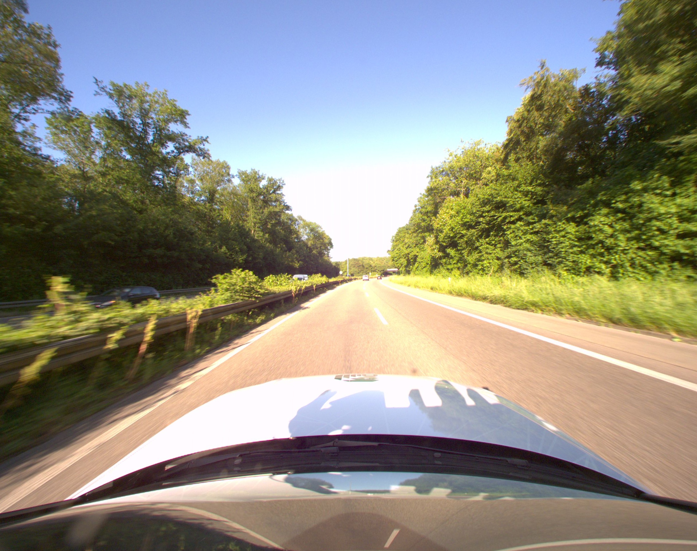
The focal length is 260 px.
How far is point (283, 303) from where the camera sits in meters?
13.2

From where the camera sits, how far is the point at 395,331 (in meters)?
7.25

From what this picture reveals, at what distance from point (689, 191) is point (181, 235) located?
3792 centimetres

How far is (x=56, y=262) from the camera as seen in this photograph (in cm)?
1896

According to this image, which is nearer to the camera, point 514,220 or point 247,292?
point 247,292

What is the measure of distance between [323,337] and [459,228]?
2317 cm

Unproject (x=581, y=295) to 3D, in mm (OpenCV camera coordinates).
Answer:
(9421, 800, 10483)

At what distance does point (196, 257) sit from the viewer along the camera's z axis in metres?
33.1

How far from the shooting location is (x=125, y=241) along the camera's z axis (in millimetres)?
24180

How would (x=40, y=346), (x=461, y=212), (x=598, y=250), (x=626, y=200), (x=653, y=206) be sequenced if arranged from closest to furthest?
(x=40, y=346), (x=653, y=206), (x=626, y=200), (x=598, y=250), (x=461, y=212)

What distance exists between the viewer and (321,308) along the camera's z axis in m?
12.8

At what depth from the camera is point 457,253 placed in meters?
29.1

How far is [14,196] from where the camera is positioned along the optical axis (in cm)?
1911

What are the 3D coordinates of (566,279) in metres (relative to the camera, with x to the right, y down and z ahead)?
(11.37, 0.19, 13.54)

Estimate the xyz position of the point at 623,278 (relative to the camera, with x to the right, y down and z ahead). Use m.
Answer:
(11.82, 0.12, 11.11)

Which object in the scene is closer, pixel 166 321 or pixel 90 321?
pixel 90 321

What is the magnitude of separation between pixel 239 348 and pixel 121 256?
85.4ft

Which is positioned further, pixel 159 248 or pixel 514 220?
pixel 159 248

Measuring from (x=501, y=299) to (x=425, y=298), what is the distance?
17.1 ft

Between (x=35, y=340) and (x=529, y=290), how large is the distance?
640 inches

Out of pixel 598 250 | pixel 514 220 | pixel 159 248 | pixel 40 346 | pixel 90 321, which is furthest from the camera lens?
pixel 159 248

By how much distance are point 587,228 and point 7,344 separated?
18258 mm

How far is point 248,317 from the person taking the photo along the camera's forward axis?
879cm
